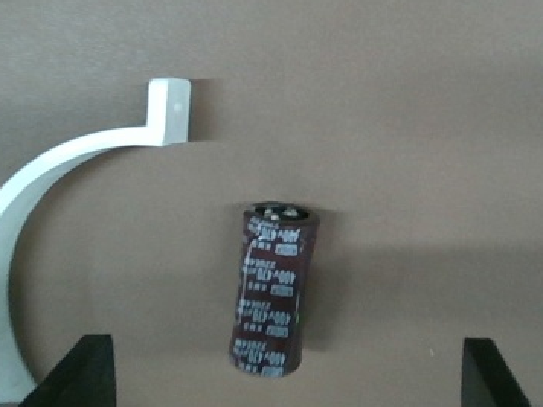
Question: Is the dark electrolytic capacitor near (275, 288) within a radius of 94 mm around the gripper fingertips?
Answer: Yes

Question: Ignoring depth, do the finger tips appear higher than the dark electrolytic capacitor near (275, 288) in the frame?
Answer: No

